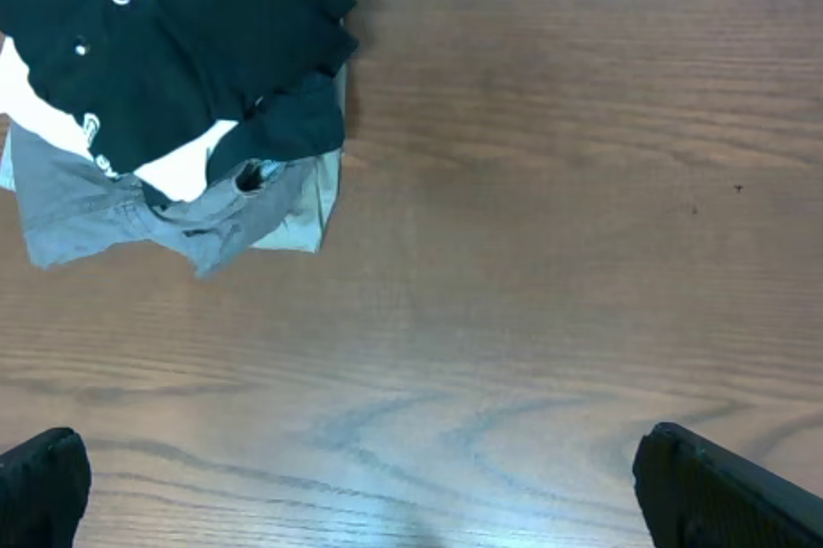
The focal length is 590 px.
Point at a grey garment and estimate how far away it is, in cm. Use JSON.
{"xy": [85, 212], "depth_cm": 43.4}
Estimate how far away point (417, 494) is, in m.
0.44
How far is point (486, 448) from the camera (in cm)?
44.1
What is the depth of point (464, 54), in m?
0.50
